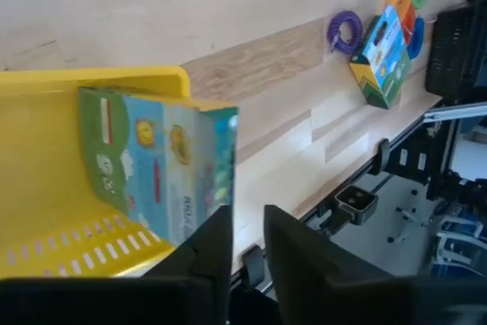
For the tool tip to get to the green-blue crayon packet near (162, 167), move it 0.04 meters left, 0.01 meters up and 0.02 meters forward.
